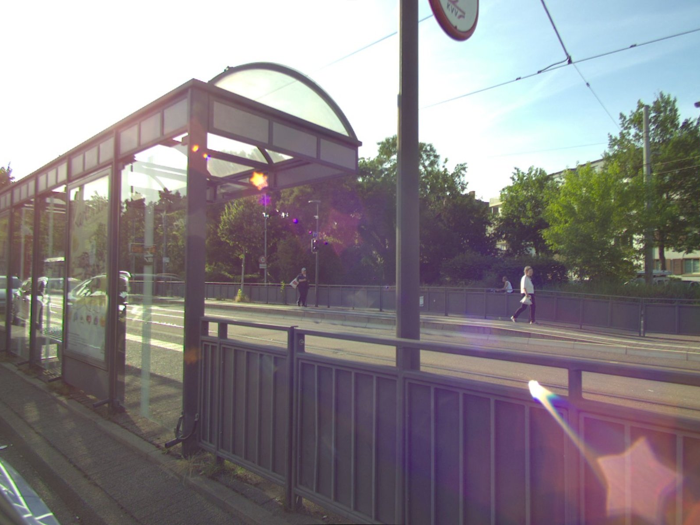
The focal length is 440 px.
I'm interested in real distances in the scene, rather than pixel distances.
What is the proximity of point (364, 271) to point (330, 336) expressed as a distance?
2070 cm

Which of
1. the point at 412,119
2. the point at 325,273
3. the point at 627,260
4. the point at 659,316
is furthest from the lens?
the point at 325,273

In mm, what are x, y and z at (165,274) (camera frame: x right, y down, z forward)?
(-21027, 1264, 49997)

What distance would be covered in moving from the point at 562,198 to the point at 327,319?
17045 mm

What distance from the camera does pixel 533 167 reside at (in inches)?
1271

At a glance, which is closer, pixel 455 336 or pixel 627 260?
pixel 455 336

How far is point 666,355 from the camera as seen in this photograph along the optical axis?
333 inches

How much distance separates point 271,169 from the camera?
533 cm

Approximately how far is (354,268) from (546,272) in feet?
45.5

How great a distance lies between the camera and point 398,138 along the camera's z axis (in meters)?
1.89

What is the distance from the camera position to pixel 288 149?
3.69 m

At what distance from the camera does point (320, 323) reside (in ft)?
48.8

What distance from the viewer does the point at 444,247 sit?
30877mm

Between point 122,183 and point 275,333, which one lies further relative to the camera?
point 275,333

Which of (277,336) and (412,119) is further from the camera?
(277,336)

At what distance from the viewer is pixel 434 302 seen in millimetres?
15243

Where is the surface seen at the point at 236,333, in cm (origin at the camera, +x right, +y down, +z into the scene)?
(-318, 192, 1220)

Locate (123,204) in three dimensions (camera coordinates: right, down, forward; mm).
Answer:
(-2062, -517, 3989)

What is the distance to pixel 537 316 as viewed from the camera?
12892 mm

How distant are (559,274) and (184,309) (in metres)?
19.8

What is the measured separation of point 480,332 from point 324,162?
8286 mm

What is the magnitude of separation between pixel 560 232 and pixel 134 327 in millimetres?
21809

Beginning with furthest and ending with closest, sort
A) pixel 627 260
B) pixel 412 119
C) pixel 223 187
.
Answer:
pixel 627 260 > pixel 223 187 > pixel 412 119
